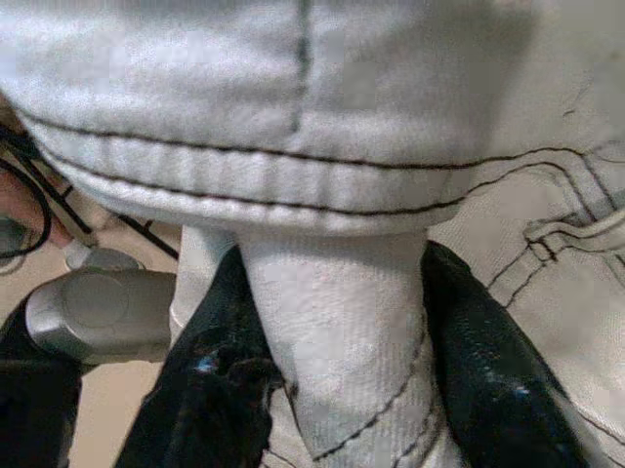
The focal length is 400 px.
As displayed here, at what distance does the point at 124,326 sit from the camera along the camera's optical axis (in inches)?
13.88

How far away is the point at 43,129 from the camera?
2.44 inches

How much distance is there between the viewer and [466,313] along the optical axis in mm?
65

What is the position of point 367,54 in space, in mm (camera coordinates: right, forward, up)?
(8, 53, 24)

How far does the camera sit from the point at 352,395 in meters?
0.059

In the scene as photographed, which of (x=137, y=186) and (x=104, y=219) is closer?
(x=137, y=186)

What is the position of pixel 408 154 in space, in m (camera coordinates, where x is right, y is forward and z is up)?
(0.014, 0.057, 0.011)

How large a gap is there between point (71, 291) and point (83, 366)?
0.227ft

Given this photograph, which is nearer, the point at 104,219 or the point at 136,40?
the point at 136,40

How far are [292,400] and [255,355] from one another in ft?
0.034

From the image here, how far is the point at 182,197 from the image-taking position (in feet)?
0.199

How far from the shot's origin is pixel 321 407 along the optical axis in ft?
0.201

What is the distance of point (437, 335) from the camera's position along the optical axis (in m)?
0.067

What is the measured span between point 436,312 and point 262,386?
1.26 inches

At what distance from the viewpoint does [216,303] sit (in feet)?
0.224

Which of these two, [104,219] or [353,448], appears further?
[104,219]

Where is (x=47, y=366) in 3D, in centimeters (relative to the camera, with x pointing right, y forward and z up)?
(-22.0, 32.4, -11.5)

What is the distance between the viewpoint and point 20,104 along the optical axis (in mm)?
62
